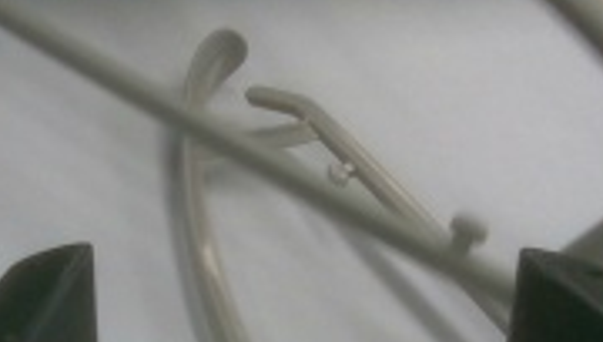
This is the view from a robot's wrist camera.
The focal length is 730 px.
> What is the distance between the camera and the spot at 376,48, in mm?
404 mm or so.
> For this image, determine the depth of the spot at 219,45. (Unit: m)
Somewhere near 0.34 m.
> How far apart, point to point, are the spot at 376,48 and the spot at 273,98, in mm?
They're about 100 mm apart.
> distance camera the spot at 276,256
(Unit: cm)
27 cm or so.
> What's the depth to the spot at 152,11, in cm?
It's roughly 37 cm from the lens.
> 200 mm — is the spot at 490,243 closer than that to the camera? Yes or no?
No
